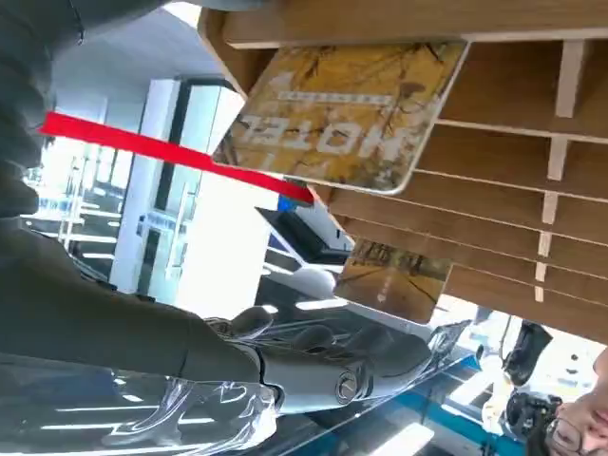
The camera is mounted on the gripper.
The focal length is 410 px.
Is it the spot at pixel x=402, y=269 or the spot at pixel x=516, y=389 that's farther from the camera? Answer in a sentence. As for the spot at pixel x=402, y=269 and the spot at pixel x=516, y=389, the farther away is the spot at pixel x=516, y=389.
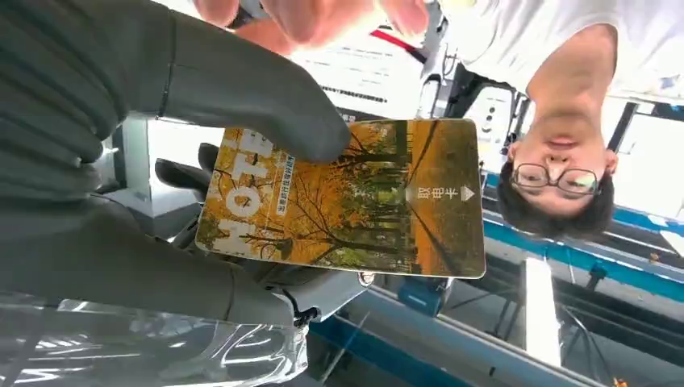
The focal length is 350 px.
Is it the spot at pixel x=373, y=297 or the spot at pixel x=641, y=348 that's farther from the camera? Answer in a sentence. As for the spot at pixel x=373, y=297 and the spot at pixel x=641, y=348, the farther away is the spot at pixel x=641, y=348.
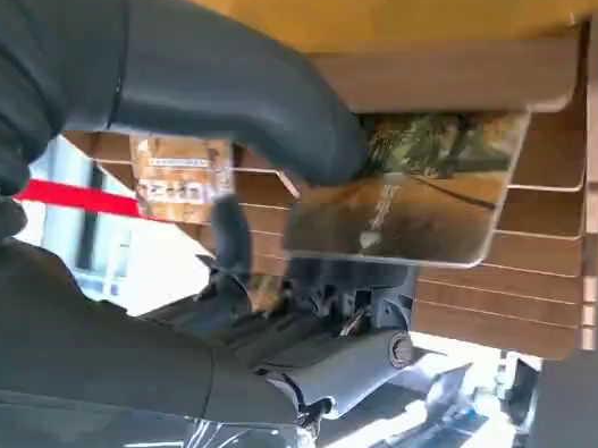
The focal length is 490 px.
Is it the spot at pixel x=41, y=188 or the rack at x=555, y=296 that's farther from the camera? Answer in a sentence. As for the spot at pixel x=41, y=188 and the rack at x=555, y=296, the farther away is the spot at pixel x=41, y=188.
